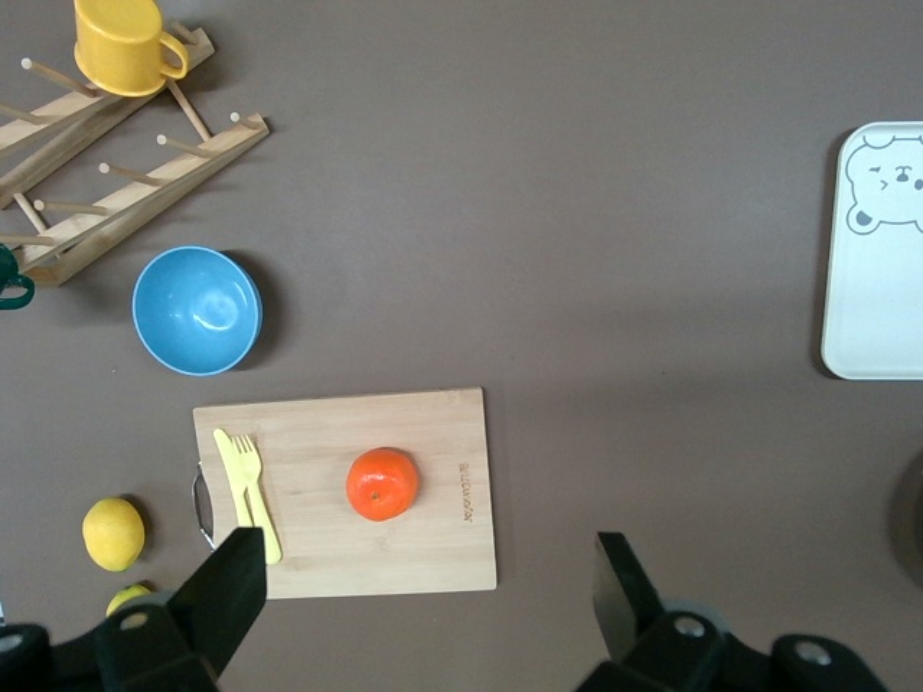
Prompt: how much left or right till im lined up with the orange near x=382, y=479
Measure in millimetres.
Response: 76 mm left to line up with the orange near x=382, y=479.

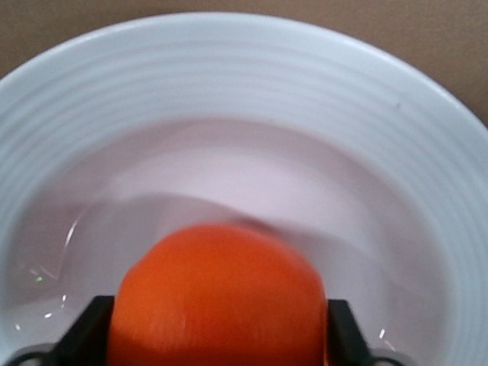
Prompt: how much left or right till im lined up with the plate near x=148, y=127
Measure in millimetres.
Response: 22 mm left to line up with the plate near x=148, y=127.

